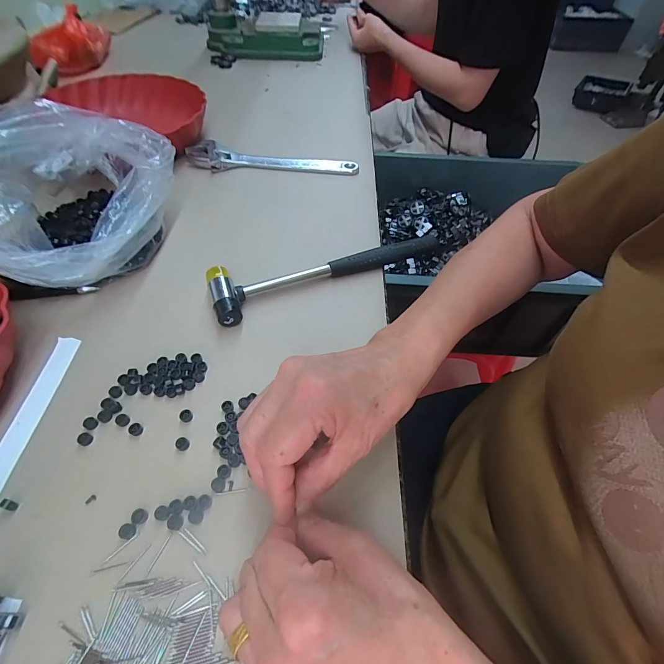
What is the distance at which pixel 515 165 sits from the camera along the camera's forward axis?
2.250 ft

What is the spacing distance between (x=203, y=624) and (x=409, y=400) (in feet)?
0.577

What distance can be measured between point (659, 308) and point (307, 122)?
26.07 inches

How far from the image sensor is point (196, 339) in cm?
32.1

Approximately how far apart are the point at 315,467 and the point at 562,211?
0.269m

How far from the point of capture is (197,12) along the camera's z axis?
89.5 centimetres

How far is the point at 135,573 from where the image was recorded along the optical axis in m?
0.218

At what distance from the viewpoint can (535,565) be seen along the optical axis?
0.219m

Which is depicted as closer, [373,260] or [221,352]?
[221,352]

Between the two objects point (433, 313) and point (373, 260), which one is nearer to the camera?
point (433, 313)

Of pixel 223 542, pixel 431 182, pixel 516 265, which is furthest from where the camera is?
pixel 431 182

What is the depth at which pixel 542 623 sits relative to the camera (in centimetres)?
21.2

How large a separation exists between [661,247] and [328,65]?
0.797 m

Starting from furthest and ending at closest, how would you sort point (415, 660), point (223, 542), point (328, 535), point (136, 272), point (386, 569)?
point (136, 272) → point (223, 542) → point (328, 535) → point (386, 569) → point (415, 660)

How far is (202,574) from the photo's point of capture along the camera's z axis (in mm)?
219

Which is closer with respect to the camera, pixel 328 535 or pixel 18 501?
pixel 328 535

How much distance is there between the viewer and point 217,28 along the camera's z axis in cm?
75.9

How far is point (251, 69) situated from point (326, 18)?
1.377ft

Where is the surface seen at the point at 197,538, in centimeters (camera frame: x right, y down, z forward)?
(-8.7, 13.4, 22.9)

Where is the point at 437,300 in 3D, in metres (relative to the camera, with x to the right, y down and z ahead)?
(0.080, -0.024, 0.269)

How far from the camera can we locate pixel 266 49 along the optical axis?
76.8 cm

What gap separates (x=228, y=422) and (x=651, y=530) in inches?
9.92

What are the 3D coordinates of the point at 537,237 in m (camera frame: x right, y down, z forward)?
(0.183, -0.084, 0.315)
